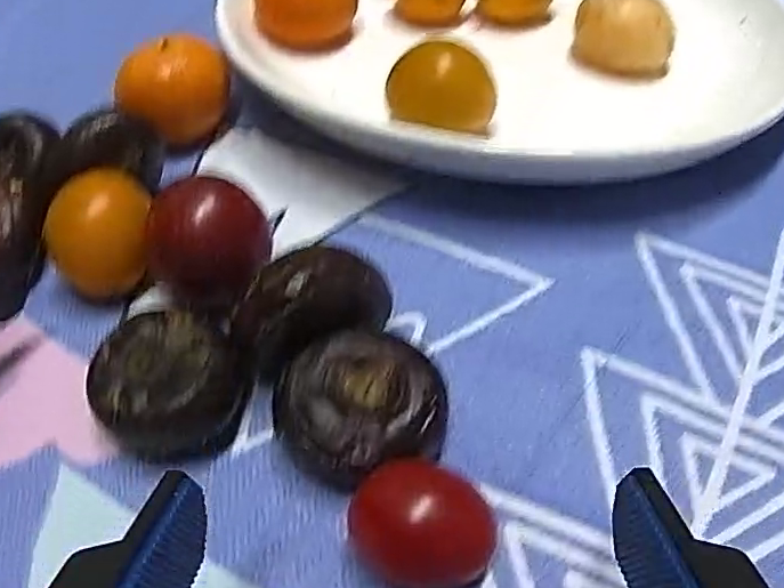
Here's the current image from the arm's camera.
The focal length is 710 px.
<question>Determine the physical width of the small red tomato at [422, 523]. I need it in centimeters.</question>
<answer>3 centimeters.</answer>
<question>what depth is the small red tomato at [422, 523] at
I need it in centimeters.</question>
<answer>14 centimeters.</answer>
